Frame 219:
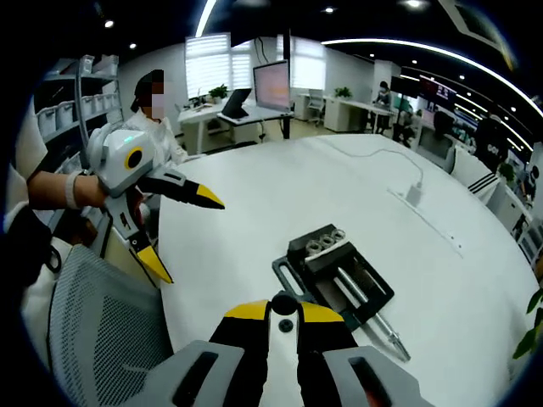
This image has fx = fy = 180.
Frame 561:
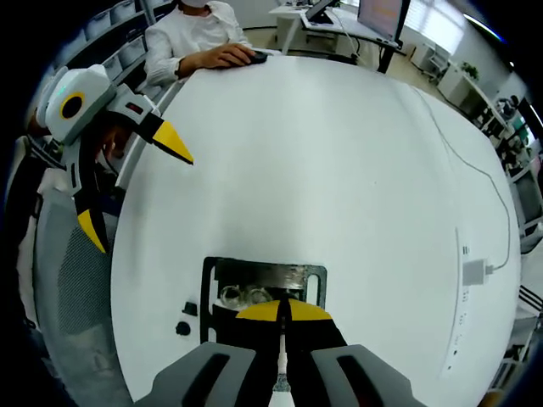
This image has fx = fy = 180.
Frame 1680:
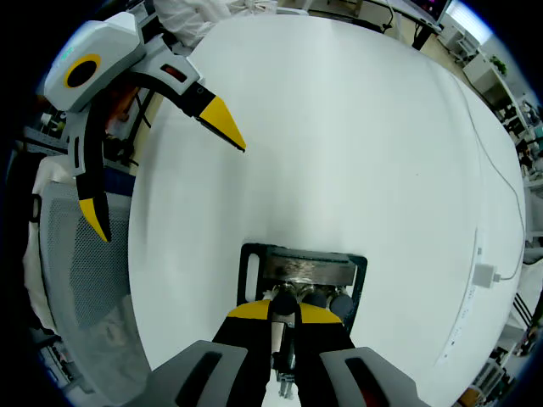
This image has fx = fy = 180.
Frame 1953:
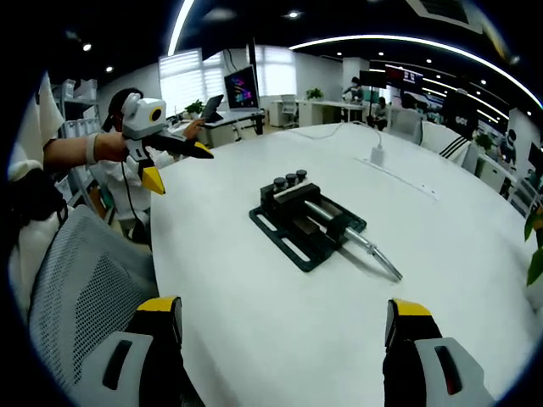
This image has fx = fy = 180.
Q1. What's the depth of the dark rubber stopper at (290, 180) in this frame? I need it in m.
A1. roughly 0.28 m

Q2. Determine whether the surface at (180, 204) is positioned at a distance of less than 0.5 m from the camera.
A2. yes

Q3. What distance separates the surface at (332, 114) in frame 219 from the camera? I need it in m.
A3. roughly 3.44 m

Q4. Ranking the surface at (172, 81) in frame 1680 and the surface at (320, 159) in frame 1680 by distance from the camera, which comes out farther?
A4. the surface at (320, 159) in frame 1680

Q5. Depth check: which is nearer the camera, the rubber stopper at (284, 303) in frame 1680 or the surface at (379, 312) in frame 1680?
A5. the rubber stopper at (284, 303) in frame 1680

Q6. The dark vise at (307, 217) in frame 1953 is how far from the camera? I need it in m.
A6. roughly 0.27 m

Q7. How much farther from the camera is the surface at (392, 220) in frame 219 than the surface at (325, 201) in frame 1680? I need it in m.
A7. 0.16 m

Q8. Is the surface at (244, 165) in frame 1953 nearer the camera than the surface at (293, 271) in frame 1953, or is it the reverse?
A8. the surface at (293, 271) in frame 1953

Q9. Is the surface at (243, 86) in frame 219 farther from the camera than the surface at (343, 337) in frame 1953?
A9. yes

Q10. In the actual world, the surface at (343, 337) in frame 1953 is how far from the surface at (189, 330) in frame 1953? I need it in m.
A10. roughly 0.17 m

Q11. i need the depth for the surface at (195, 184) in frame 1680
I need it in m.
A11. roughly 0.19 m

